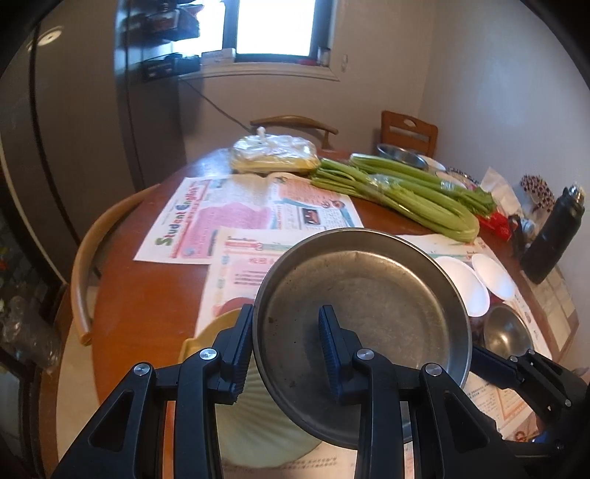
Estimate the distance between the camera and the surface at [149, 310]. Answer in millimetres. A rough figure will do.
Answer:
about 240 millimetres
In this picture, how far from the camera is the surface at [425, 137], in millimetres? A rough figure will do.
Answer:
about 1139 millimetres
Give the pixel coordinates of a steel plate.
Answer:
[368, 309]
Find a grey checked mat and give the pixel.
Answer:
not in frame
